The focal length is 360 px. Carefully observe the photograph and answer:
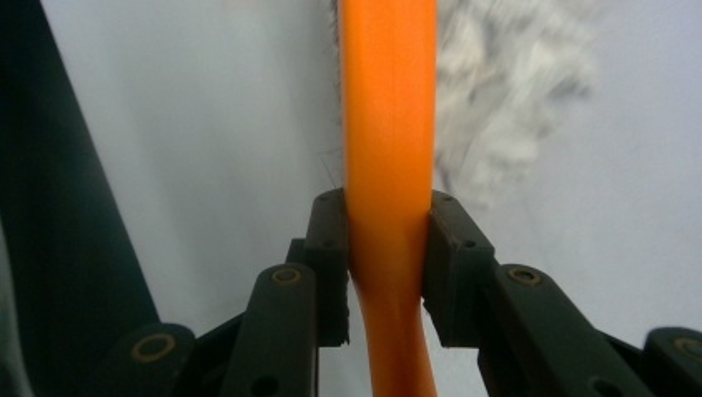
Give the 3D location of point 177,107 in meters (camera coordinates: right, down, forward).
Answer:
(-0.090, -0.047, 0.186)

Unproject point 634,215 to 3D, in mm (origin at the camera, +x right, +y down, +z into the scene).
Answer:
(140, 8, 178)

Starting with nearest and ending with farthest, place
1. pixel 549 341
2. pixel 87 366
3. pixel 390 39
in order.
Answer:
1. pixel 549 341
2. pixel 390 39
3. pixel 87 366

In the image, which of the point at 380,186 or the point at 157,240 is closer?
the point at 380,186

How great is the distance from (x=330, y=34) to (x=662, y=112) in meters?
0.167

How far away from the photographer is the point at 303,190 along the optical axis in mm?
184

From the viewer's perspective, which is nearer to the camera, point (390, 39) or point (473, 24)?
point (390, 39)

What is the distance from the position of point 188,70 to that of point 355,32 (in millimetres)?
138

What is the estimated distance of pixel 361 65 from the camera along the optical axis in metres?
0.080

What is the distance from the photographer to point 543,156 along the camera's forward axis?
177mm

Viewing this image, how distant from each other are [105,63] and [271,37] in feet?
0.291

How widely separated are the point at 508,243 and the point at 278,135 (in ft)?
0.419

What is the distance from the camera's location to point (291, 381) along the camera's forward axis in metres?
0.047

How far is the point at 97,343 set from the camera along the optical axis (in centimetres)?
19.5

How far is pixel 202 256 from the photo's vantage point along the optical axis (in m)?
0.188

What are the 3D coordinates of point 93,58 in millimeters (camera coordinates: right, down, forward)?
(-134, -73, 187)

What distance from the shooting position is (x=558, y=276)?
18.1 centimetres

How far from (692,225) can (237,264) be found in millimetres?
228

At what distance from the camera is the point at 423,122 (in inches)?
3.30

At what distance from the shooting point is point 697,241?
17.7 cm

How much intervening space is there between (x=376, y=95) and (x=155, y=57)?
0.157m

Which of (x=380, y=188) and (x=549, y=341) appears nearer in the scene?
(x=549, y=341)

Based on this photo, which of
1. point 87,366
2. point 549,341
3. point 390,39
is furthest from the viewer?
point 87,366
